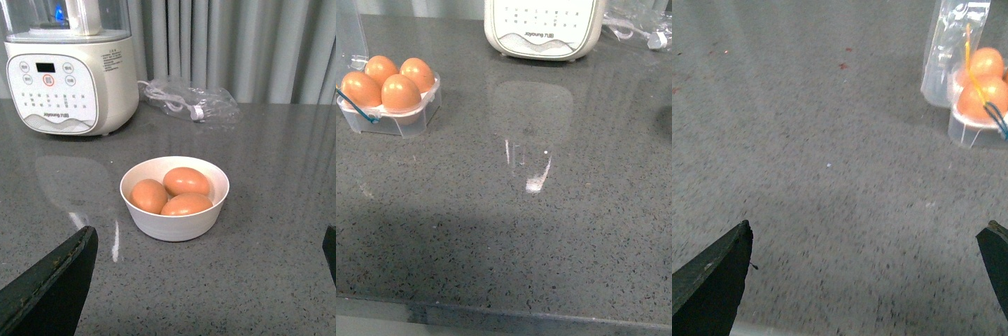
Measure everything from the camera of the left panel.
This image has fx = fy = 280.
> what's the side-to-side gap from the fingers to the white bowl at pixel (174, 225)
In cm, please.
Roughly 1.6 centimeters left for the white bowl at pixel (174, 225).
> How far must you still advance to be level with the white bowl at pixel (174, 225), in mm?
About 129 millimeters, forward only.
